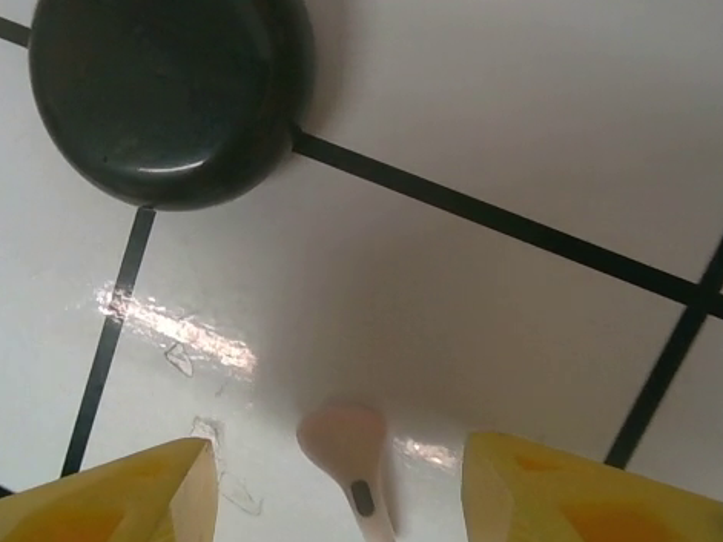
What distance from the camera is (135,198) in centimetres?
10.0

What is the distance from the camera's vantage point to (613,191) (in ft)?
0.342

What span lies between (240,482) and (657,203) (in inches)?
3.77

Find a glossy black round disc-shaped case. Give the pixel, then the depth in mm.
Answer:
[172,52], 93 mm

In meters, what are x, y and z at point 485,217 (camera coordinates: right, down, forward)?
(0.022, -0.010, 0.108)

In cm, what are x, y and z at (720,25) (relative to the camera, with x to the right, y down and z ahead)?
(5.7, -3.9, 9.7)

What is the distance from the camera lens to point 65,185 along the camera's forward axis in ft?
0.390

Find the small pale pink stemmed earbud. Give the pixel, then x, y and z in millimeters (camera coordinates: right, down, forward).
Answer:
(353, 470), at (-2, 37, 113)

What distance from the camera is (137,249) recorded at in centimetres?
11.9

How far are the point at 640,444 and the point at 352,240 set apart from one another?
0.063 meters

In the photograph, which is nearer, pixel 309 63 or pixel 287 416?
pixel 309 63

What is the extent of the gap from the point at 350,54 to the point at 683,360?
7.9 centimetres

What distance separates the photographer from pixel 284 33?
0.094 metres

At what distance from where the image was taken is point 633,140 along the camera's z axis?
0.335 ft

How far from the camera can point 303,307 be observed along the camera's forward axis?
0.117 meters

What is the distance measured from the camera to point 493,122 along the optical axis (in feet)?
0.343

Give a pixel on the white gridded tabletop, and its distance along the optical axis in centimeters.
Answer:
(571, 52), 10.1 centimeters
